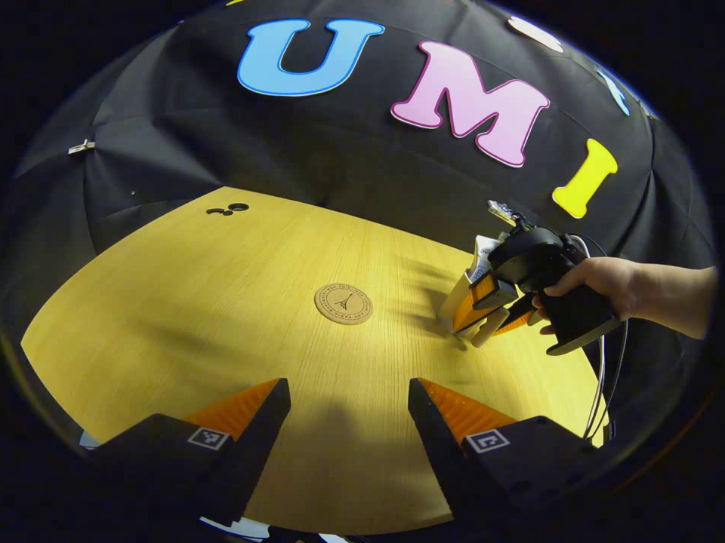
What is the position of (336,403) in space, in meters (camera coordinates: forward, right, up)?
(0.214, -0.026, -0.155)

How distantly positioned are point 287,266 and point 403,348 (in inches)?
9.11

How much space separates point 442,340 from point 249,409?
1.003 ft

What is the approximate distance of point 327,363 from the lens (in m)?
0.26

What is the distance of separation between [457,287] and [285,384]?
0.30 meters

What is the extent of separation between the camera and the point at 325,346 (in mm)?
275

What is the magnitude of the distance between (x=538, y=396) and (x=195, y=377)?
1.602ft

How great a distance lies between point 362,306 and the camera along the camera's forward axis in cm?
35.4

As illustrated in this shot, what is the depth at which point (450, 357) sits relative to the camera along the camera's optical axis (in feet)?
1.03

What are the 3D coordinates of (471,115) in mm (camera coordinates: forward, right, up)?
(403, 255, 411)

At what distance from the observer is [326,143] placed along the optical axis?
0.49m

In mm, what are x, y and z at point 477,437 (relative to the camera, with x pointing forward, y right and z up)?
(66, 47, -75)

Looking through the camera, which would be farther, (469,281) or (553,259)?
(469,281)

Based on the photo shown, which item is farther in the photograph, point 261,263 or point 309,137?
point 309,137

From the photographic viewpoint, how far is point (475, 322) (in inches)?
11.85

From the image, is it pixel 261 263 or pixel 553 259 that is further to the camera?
pixel 261 263

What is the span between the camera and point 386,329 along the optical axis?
329 millimetres

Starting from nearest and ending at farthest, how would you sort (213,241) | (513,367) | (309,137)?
(513,367) < (213,241) < (309,137)

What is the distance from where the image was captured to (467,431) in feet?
0.26

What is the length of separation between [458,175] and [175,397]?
2.271 feet

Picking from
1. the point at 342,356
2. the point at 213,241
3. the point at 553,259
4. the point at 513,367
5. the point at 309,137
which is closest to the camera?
the point at 553,259

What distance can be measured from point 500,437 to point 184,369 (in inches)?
10.68

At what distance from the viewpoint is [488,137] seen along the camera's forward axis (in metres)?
0.43
